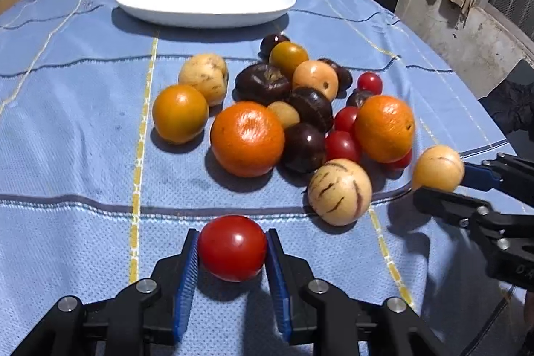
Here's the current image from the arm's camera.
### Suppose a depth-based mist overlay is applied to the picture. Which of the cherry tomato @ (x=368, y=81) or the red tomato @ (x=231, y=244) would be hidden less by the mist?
The red tomato

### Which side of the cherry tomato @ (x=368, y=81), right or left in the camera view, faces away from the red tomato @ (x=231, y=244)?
Right

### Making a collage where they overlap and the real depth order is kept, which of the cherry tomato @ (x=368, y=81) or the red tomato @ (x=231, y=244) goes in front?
The red tomato

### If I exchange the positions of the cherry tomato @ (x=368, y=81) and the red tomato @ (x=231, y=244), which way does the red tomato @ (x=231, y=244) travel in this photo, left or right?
Right

